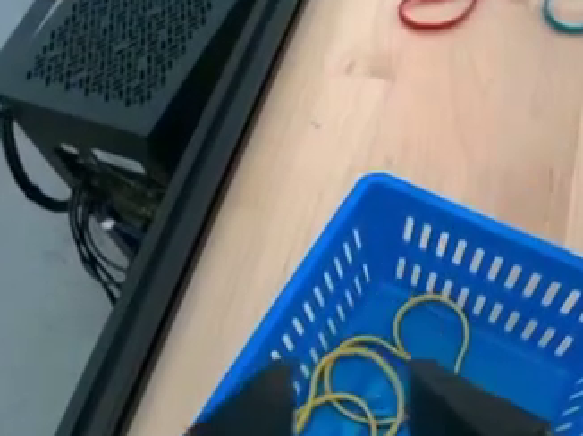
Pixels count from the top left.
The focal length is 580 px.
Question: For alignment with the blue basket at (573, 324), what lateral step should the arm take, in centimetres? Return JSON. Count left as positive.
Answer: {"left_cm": -8.7}

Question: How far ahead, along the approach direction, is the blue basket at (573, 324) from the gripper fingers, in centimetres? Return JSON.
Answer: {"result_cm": 9.5}

